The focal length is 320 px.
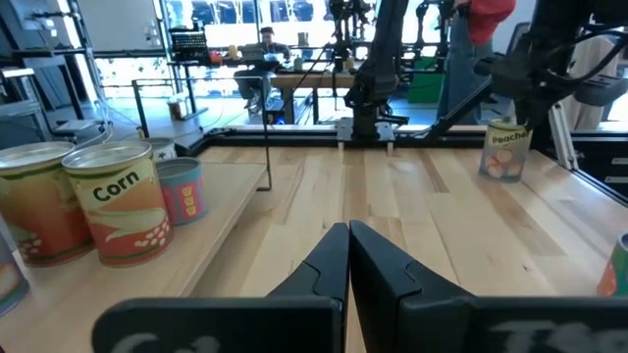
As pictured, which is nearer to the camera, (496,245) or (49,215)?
(49,215)

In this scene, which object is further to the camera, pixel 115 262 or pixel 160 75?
pixel 160 75

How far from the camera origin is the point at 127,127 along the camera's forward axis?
345.1 centimetres

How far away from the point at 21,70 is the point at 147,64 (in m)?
1.100

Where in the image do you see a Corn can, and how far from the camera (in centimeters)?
(112, 200), 26.3 centimeters

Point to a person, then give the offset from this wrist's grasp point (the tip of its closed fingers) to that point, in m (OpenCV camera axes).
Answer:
(262,44), offset (-0.590, -1.449, 3.244)

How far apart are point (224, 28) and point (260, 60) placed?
24.68 inches

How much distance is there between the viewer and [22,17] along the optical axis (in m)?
3.111

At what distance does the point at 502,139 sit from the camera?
0.506m

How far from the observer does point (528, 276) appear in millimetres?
327

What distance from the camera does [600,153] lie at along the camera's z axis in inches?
25.47

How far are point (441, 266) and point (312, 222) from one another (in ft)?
0.557

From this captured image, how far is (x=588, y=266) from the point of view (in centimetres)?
33.8

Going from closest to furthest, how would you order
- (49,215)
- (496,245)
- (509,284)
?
1. (49,215)
2. (509,284)
3. (496,245)

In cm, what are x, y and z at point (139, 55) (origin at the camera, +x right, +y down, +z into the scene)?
(-196.6, -137.7, 349.0)

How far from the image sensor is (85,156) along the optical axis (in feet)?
0.888

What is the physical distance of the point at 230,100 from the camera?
372.3cm

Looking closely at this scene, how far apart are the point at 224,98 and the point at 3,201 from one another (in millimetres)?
3657

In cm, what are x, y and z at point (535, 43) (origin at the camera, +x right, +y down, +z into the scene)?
(28.1, -17.5, 40.5)
